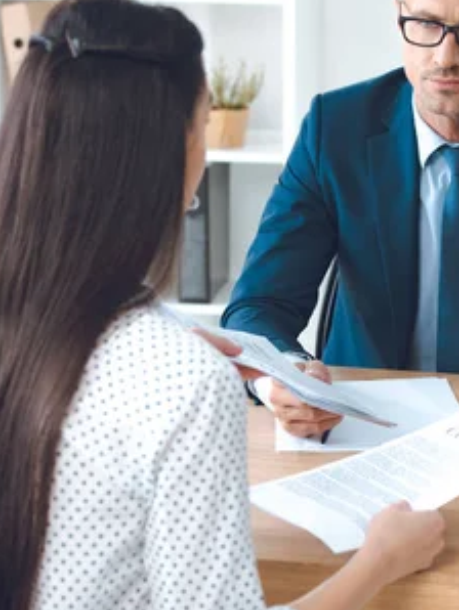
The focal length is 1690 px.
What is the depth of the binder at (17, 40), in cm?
380.3
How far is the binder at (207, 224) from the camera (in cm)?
393.4
